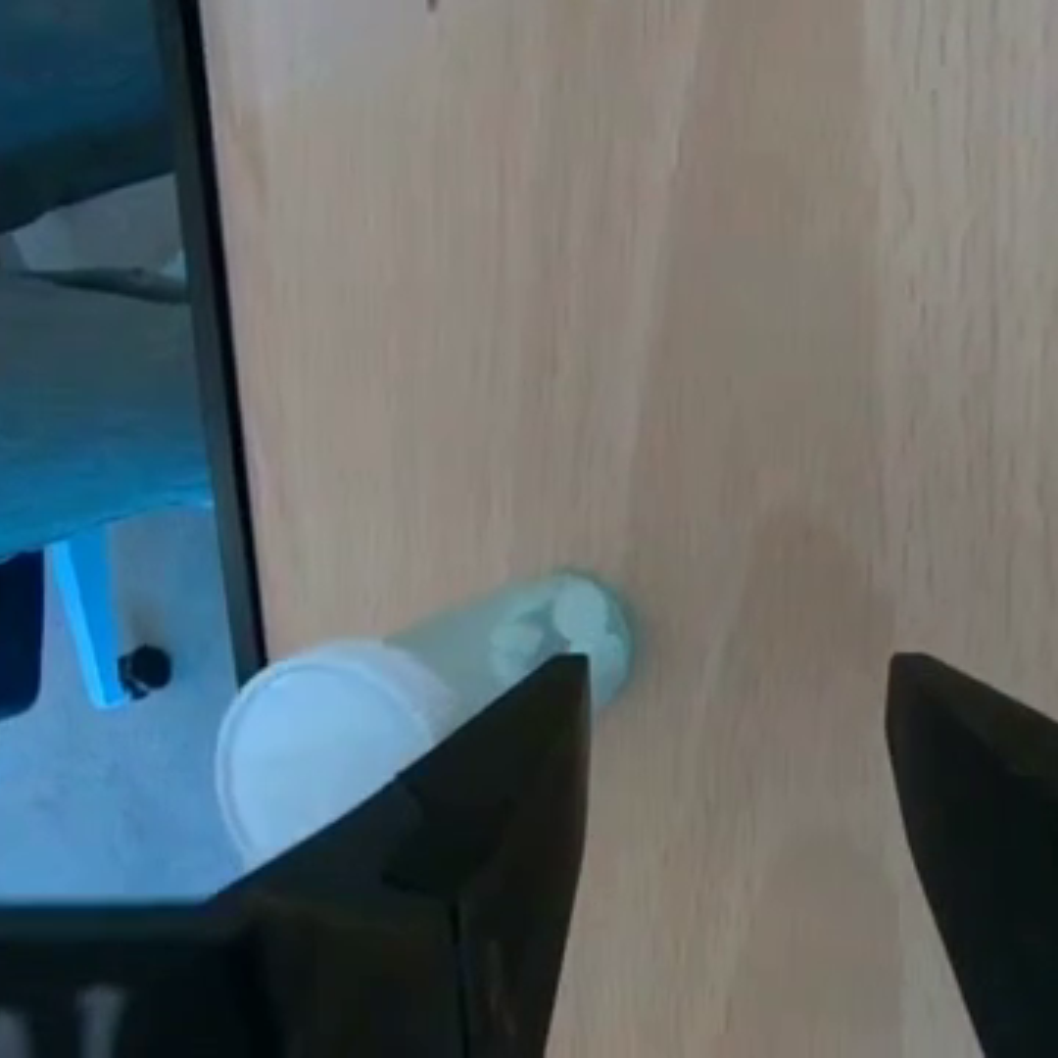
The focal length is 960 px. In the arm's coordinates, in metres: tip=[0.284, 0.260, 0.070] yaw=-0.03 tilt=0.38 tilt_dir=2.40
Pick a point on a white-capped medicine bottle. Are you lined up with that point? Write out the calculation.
White-capped medicine bottle: at (415, 715)
Going straight down, the gripper lands at: (790, 629)
Offset right in the image: about -0.025 m
Offset up in the image: about 0.004 m
Image right, in the arm's axes = (cos(yaw), sin(yaw)) = (cos(-0.03), sin(-0.03)) = (1.000, -0.030)
Image up, in the arm's axes = (-sin(yaw), cos(yaw)) = (0.030, 1.000)
Move = offset right * image right + offset up * image up = -0.025 * (1.000, -0.030) + 0.004 * (0.030, 1.000) = (-0.025, 0.005) m
Target = tip + move = (0.284, 0.260) + (-0.025, 0.005) = (0.259, 0.265) m
Length of the move = sqrt((-0.025)^2 + 0.005^2) = 0.025 m
Lined up (within 0.02 m)? 0.025 >= 0.02, so no
